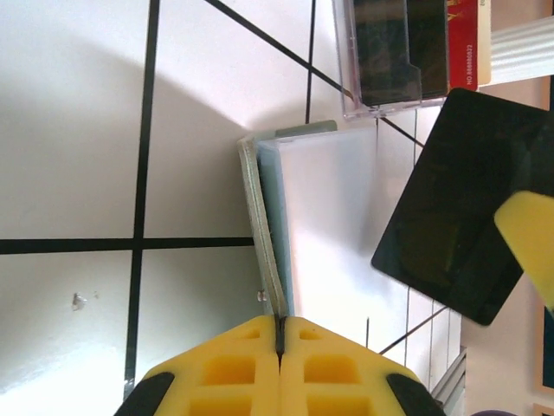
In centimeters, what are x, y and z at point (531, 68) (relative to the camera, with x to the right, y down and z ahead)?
(28.1, -15.6, 37.2)

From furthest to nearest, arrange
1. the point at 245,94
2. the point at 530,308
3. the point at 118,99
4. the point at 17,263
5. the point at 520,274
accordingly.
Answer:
the point at 530,308 → the point at 245,94 → the point at 520,274 → the point at 118,99 → the point at 17,263

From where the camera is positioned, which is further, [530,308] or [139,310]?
[530,308]

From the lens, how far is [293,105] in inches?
7.33

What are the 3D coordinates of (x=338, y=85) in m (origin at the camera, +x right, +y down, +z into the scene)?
(0.042, -0.082, 0.225)

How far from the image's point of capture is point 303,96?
0.635 feet

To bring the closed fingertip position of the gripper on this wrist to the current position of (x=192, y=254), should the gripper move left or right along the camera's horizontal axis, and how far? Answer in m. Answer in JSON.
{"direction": "left", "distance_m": 0.034}

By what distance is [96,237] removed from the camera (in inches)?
4.21

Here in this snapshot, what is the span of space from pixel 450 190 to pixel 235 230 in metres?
0.093

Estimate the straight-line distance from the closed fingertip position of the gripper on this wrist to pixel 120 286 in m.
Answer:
0.057

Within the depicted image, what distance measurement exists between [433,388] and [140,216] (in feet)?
1.544

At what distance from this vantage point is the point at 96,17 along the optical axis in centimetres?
10.5

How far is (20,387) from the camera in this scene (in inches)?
3.64

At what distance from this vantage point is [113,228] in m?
0.111

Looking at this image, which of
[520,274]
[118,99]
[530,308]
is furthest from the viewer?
[530,308]

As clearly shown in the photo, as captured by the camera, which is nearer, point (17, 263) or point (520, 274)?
point (17, 263)

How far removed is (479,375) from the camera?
1.988 feet

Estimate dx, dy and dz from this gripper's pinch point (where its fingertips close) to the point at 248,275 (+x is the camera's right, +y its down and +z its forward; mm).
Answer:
(-14, -3, 68)

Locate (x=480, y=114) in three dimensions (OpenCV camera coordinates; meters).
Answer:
(0.080, -0.037, 0.133)

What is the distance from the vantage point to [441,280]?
0.146 metres

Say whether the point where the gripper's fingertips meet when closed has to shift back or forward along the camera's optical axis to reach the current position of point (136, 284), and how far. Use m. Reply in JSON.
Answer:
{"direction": "forward", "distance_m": 0.024}

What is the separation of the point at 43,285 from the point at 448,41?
0.893 ft

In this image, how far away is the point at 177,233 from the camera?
131 mm

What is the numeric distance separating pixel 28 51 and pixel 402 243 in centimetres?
15.0

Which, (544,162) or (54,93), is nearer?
(54,93)

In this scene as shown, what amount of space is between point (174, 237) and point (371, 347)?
215mm

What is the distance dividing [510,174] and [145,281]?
0.141 m
